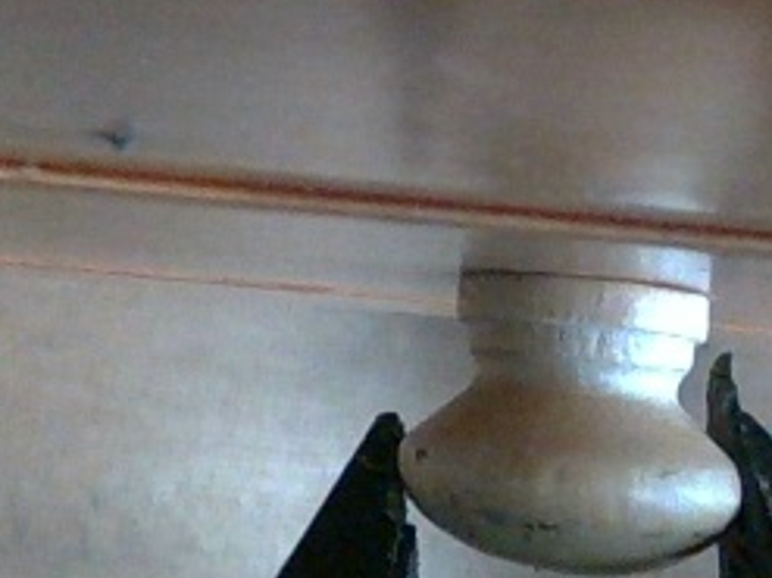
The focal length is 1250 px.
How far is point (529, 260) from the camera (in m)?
0.09
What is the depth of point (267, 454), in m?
0.41
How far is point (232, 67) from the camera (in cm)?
6.7
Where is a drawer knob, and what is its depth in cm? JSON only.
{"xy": [567, 451], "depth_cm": 8.2}
